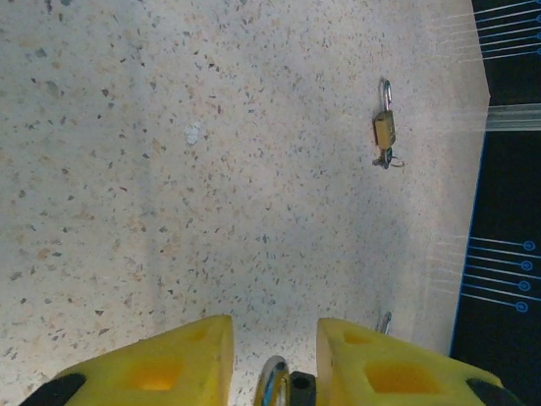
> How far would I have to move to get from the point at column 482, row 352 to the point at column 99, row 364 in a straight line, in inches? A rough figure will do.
30 in or so.
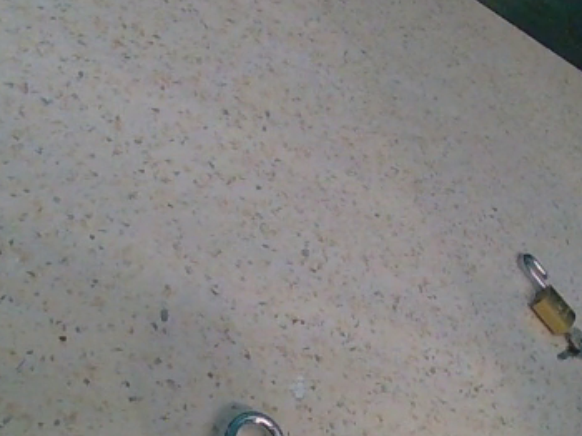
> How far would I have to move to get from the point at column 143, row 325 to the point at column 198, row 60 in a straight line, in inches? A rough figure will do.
6 in or so.
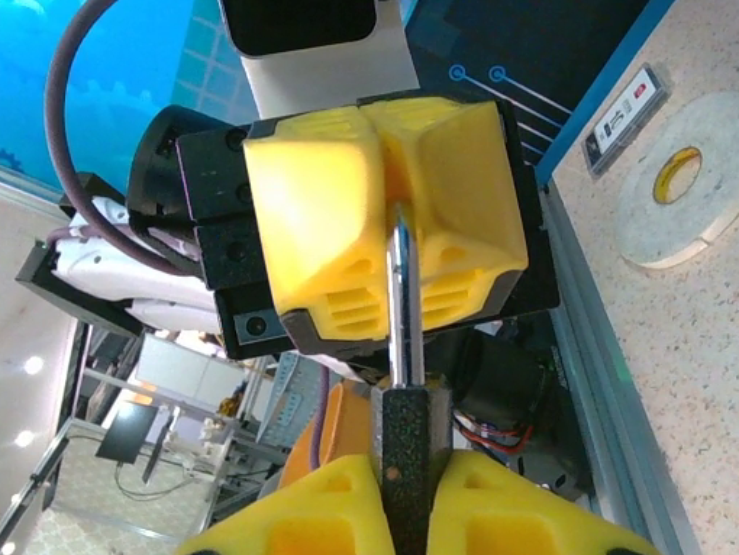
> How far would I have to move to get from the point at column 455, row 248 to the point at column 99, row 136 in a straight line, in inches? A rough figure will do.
28 in or so.
